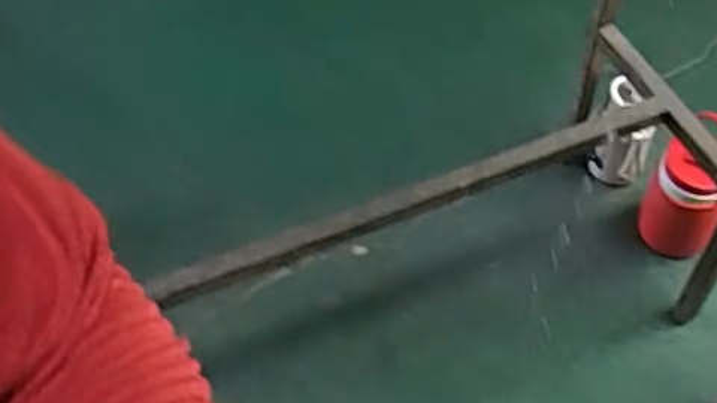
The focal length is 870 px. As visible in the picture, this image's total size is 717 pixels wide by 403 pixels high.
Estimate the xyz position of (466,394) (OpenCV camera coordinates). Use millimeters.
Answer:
(165, 287, 1314)

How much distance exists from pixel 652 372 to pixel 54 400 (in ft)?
3.822

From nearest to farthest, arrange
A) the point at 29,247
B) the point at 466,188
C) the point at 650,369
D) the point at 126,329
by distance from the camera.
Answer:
the point at 29,247 < the point at 126,329 < the point at 466,188 < the point at 650,369

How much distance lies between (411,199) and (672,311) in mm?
584

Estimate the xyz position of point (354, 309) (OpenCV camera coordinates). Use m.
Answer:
(-0.001, 0.170, 1.416)

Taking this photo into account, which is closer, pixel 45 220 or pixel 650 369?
pixel 45 220

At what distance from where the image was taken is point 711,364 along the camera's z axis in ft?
4.395

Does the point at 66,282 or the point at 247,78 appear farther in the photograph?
the point at 247,78

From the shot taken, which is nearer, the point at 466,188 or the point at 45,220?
the point at 45,220

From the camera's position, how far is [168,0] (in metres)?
1.811

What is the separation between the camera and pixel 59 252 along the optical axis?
0.353 m

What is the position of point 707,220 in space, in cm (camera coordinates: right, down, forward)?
(57.2, 3.3, 137.0)

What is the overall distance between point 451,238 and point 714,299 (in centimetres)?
46.7

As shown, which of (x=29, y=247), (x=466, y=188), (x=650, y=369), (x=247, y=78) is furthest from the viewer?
(x=247, y=78)

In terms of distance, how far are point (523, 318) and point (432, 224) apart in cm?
26.5

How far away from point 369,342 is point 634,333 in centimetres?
43.2

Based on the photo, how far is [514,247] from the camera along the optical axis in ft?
5.099

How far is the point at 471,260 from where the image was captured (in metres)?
1.540

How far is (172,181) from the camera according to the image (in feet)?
6.528

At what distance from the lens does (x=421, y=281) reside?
4.925 ft

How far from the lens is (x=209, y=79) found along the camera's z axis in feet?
6.396

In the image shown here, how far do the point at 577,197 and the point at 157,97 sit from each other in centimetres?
94.3

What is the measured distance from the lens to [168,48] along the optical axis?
73.93 inches
